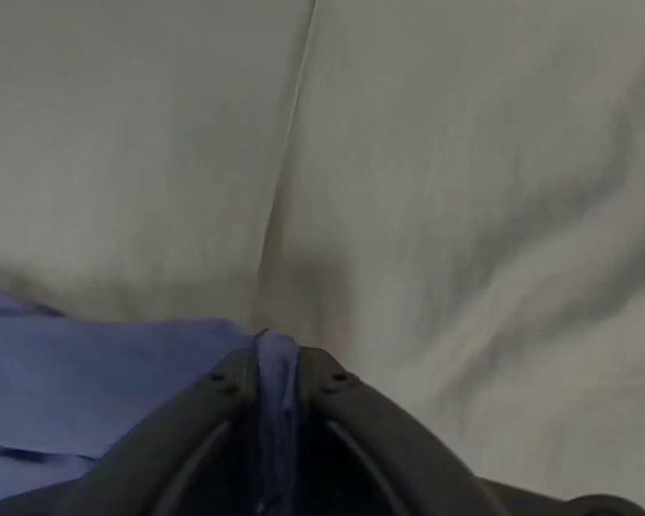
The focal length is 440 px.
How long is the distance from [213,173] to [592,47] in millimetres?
212

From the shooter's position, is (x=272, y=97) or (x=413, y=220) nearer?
(x=413, y=220)

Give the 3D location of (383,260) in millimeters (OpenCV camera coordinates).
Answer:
(25, 1, 178)

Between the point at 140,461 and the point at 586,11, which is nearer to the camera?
the point at 140,461

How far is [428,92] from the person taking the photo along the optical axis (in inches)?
7.78

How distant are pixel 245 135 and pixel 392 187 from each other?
0.248 ft

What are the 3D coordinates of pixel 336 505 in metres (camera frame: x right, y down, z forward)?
(0.004, 0.051, 0.083)

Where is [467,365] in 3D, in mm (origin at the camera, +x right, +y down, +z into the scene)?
(55, 42, 163)

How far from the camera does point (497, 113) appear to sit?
0.19 m

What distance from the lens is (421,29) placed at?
8.25 inches

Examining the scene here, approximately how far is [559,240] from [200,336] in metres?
0.15

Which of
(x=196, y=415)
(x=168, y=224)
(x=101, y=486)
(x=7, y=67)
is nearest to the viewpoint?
(x=101, y=486)

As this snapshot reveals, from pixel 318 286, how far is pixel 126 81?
0.17m

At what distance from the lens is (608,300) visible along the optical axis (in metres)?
0.16

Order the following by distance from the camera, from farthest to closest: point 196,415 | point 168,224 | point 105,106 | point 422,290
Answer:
1. point 105,106
2. point 168,224
3. point 422,290
4. point 196,415

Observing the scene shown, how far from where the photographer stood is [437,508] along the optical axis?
0.06 metres

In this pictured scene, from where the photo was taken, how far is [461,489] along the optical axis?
0.211 ft

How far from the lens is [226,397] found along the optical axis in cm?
9.1

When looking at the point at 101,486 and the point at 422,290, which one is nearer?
the point at 101,486

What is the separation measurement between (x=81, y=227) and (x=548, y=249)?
21.9cm

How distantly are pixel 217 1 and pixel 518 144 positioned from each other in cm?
19.8

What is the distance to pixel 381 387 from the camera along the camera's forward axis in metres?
0.17

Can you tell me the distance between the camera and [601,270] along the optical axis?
16.3cm
